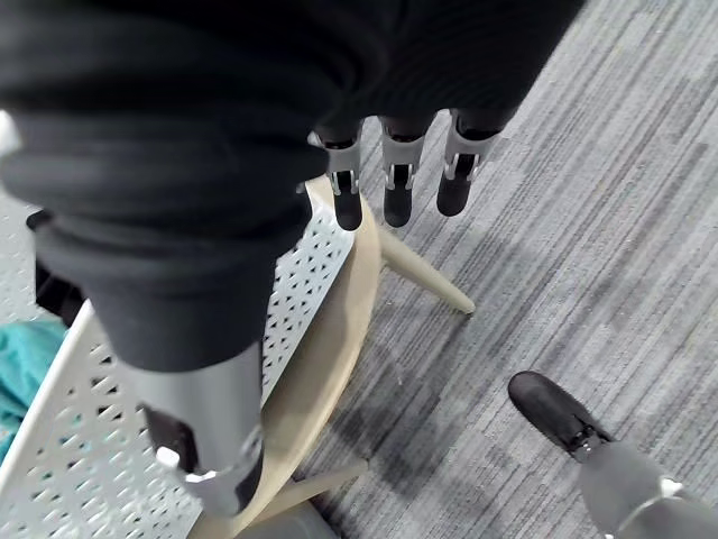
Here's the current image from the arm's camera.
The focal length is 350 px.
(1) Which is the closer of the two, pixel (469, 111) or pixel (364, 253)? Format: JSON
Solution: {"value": "pixel (469, 111)"}
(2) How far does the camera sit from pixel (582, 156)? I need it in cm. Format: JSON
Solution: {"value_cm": 57.4}
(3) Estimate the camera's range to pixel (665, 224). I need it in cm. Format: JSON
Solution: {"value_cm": 51.5}
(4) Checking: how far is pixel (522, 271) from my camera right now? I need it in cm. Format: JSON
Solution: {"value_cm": 56.7}
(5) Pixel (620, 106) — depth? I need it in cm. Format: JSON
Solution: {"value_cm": 57.0}
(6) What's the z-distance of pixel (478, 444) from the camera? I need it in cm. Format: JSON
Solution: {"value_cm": 54.4}
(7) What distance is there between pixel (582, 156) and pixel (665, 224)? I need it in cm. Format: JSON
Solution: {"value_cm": 15.6}
